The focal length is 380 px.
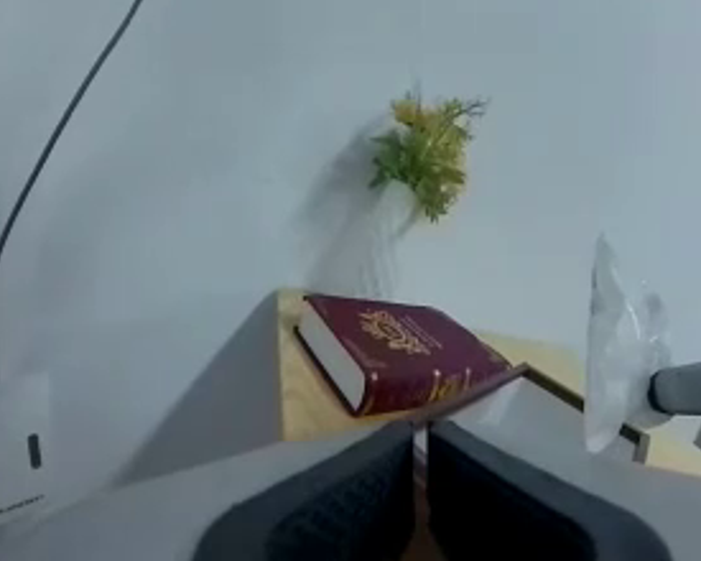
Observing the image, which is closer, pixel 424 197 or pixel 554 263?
pixel 424 197

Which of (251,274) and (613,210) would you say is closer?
(251,274)

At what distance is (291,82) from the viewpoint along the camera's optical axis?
19.29 inches

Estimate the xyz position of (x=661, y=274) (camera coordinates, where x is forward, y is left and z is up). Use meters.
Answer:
(0.748, -0.744, -0.002)

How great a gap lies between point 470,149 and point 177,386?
591 mm

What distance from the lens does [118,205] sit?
49.2 cm

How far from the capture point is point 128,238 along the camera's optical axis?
0.508 m

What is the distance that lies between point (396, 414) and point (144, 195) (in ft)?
1.391

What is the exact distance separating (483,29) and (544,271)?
449 millimetres

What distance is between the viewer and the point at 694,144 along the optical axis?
2.184ft

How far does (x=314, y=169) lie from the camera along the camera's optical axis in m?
0.533

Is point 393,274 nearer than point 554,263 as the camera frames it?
Yes

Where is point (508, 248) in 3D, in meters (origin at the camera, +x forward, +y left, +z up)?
(0.633, -0.276, 0.053)

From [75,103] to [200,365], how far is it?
41.0cm

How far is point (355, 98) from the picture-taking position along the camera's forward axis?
513 mm

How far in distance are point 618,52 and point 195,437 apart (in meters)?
1.050

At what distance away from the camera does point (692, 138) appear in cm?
66.0

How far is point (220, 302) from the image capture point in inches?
22.09

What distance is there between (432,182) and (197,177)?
0.314m

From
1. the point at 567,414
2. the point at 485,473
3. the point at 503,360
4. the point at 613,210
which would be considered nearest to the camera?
the point at 485,473

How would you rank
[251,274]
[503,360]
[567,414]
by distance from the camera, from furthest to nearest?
[251,274] > [503,360] > [567,414]

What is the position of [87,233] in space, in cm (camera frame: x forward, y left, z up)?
(49.1, 36.3, 5.7)

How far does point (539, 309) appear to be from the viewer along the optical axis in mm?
688
